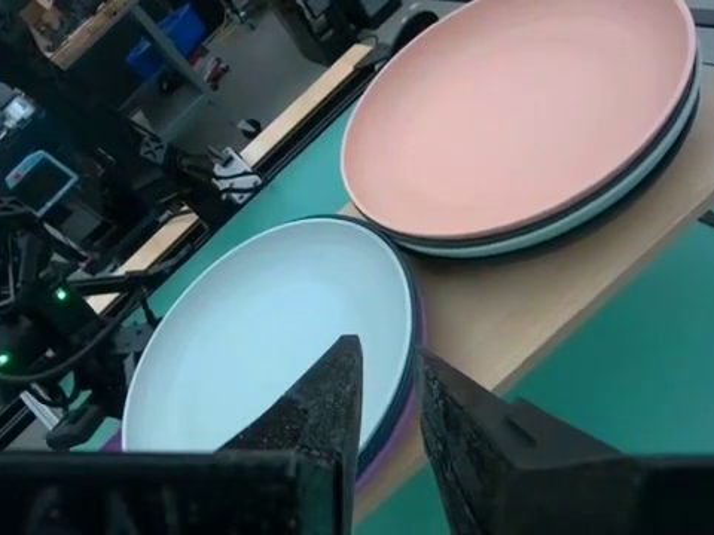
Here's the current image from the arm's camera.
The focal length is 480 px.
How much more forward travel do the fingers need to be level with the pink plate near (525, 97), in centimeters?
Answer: 20.0 centimeters
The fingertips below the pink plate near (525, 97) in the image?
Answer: Yes
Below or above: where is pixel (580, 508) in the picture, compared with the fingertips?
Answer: Below
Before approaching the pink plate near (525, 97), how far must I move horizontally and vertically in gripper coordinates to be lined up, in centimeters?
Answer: Right: 10.1 centimeters and up: 5.2 centimeters
